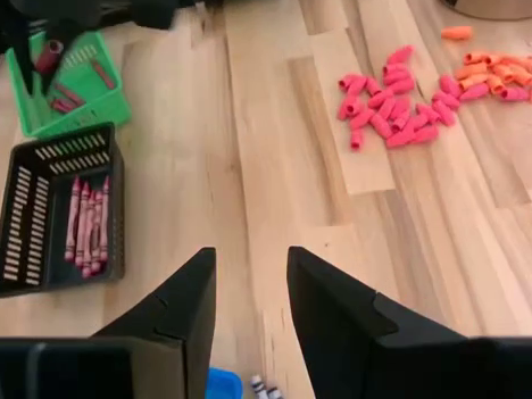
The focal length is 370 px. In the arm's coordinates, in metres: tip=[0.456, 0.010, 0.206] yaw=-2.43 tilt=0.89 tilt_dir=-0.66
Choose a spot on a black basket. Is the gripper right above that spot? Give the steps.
Black basket: pixel (61, 215)
Spot straight below the gripper: (292, 347)
Error right in the picture ≈ -0.225 m
Error up in the picture ≈ 0.131 m
Picture right, in the arm's axes = (cos(yaw), sin(yaw)) = (cos(-2.43), sin(-2.43)) = (-0.757, -0.653)
Picture up, in the arm's axes = (-sin(yaw), cos(yaw)) = (0.653, -0.757)
Move = error right × picture right + error up × picture up = -0.225 × (-0.757, -0.653) + 0.131 × (0.653, -0.757) = (0.256, 0.048) m
Target = tip + move = (0.456, 0.010) + (0.256, 0.048) = (0.712, 0.058) m
Distance to move = √(0.256² + 0.048²) = 0.260 m
Lined up (within 0.02 m)? 0.260 ≥ 0.02, so no
